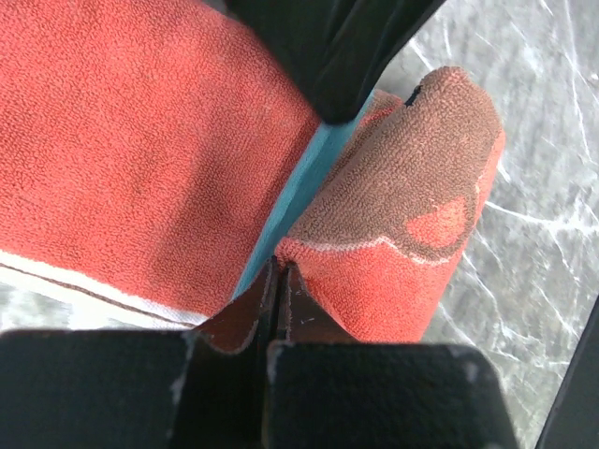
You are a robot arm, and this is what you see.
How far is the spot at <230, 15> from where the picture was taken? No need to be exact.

14 centimeters

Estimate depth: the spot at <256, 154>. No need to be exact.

16 centimeters

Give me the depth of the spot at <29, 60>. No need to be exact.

13 centimeters

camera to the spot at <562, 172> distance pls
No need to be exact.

22 centimeters

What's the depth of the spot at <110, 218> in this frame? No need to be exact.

15 centimeters

